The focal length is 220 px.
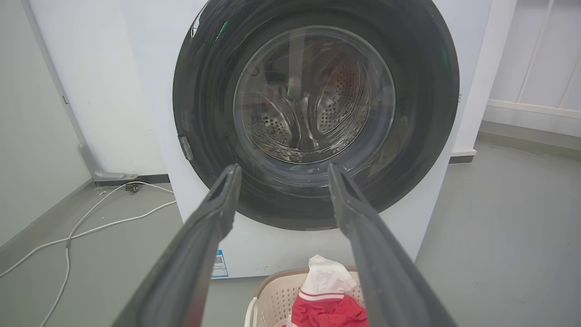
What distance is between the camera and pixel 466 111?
1.09 meters

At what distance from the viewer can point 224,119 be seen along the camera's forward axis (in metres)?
0.42

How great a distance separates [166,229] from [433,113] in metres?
0.94

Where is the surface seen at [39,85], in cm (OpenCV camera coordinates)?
(-97.5, -28.6, 82.6)

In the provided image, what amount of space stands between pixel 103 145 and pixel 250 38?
3.596ft

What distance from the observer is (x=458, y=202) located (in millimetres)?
929

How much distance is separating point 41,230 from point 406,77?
4.406ft

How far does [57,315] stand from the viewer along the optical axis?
58.0 centimetres

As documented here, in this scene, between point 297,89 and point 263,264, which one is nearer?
point 297,89

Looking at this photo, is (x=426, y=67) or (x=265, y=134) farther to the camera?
(x=265, y=134)

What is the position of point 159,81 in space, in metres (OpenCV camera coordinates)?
(-0.226, -0.134, 0.388)

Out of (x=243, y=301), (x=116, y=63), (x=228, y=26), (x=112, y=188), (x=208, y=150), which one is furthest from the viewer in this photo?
(x=112, y=188)

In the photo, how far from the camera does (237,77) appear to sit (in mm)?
399

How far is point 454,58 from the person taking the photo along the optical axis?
0.35 metres

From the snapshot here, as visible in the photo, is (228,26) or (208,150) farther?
(208,150)

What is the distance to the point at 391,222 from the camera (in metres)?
0.56

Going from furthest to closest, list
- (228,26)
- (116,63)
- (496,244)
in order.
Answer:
(116,63)
(496,244)
(228,26)

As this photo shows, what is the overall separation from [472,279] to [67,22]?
64.80 inches

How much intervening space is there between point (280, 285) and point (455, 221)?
0.73 meters

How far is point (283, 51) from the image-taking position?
0.40 metres

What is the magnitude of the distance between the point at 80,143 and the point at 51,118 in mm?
175

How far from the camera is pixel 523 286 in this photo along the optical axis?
0.59 meters

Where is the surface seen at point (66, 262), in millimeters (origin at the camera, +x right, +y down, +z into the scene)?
(-767, 361, 736)
